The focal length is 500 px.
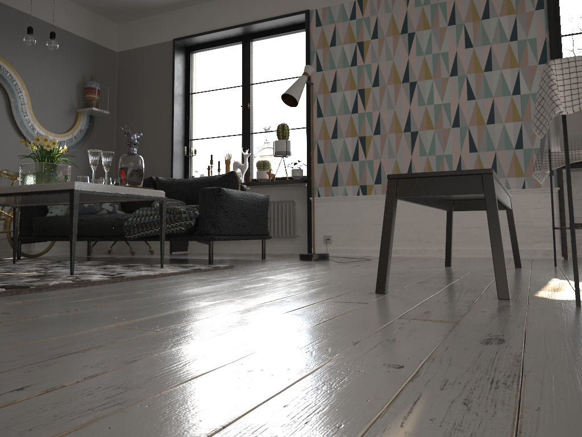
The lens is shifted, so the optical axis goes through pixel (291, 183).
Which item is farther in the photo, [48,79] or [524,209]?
[48,79]

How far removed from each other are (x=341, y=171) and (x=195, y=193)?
153cm

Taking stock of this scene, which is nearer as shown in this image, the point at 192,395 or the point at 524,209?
the point at 192,395

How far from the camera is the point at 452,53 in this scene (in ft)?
15.5

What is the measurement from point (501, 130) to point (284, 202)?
2.34 meters

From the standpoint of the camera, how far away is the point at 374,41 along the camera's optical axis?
200 inches

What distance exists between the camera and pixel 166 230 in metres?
3.83

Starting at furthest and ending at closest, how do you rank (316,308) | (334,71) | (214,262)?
(334,71) > (214,262) > (316,308)

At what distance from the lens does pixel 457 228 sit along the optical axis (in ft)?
15.0

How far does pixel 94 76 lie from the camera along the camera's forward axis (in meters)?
6.10

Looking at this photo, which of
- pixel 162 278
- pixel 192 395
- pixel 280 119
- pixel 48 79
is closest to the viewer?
pixel 192 395

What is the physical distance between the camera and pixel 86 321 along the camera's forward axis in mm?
1342

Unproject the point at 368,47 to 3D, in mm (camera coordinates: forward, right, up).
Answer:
(5110, 783, 1386)

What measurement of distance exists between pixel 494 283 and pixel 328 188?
9.84ft

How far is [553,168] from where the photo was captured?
10.7ft

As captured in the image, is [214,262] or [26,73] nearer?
[214,262]

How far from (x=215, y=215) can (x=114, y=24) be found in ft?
13.3

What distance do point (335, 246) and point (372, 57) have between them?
195cm

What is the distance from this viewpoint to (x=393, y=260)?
4.11 m

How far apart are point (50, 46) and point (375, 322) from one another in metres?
3.05

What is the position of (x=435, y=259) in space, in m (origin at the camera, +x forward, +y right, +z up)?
(4.23, 1.21, -0.64)

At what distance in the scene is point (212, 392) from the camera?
0.73 m

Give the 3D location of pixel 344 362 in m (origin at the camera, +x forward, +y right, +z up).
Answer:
(0.90, 0.09, -0.32)
